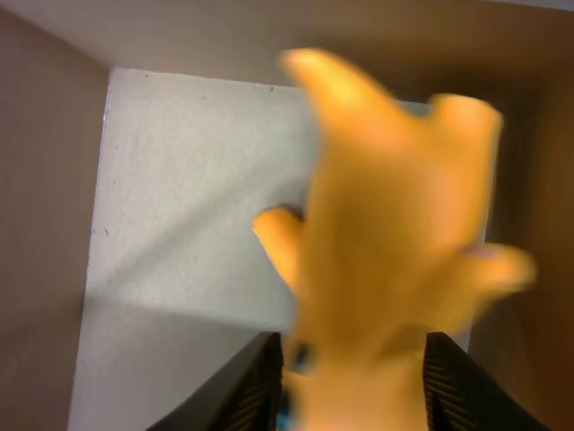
Query: Pushing the container located at (x=139, y=130) rightward: does that bring it nearer the image centre?
Result: Yes
Query: Sliding the yellow-orange toy located at (x=392, y=274) straight sideways out of the frame, which way is the longer trip, left or right?
Result: Left
